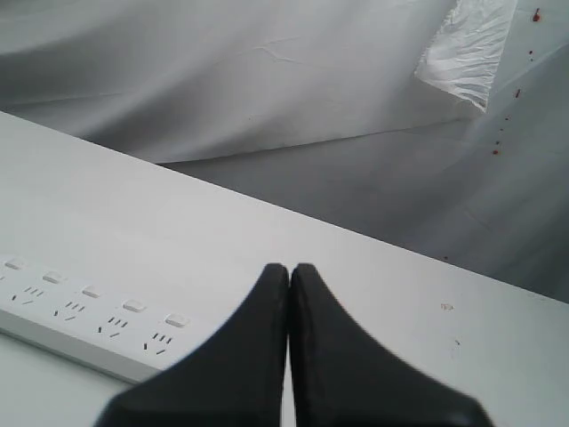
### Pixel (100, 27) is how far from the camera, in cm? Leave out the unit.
109.1

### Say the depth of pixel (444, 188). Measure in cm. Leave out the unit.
90.9

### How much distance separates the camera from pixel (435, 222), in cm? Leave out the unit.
94.4

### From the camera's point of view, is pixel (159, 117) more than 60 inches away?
No

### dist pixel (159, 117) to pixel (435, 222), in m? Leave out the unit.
0.712

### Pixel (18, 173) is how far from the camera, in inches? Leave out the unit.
25.6

